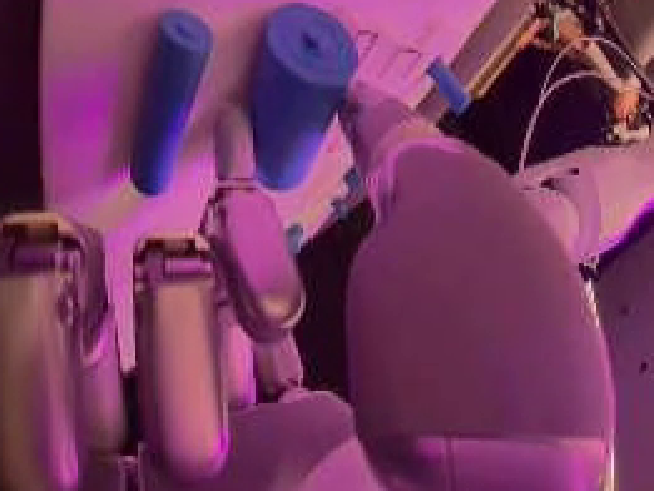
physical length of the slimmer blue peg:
49 mm
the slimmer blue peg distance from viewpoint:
82 mm
